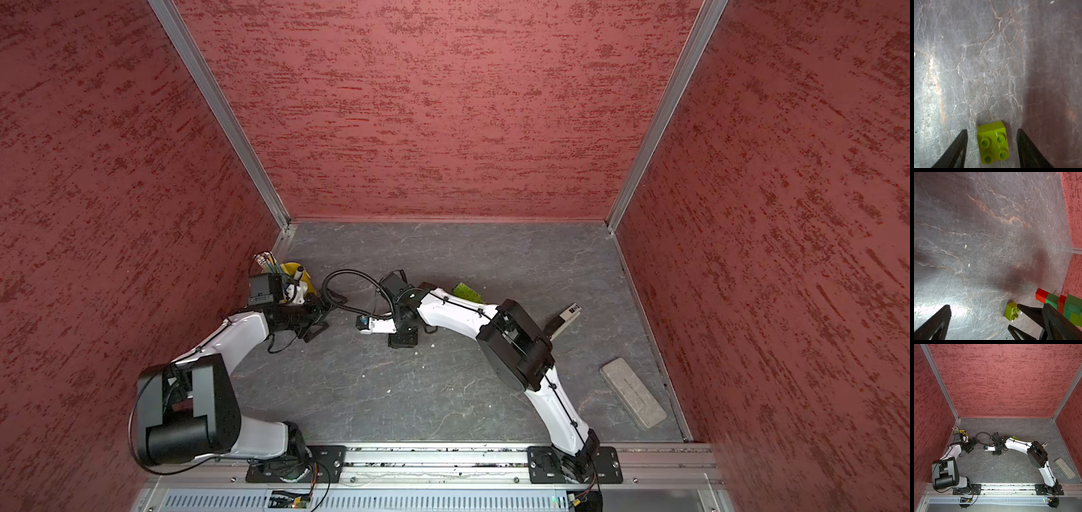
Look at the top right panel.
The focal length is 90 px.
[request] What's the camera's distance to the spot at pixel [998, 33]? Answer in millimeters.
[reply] roughly 116 mm
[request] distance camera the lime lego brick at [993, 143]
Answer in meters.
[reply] roughly 0.101 m
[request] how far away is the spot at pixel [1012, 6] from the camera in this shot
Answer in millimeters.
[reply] roughly 117 mm
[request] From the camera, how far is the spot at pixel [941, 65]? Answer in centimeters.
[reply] roughly 10.6 cm
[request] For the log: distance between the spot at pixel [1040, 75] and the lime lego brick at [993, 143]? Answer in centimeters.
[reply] roughly 9.6 cm
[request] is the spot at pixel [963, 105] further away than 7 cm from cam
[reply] yep
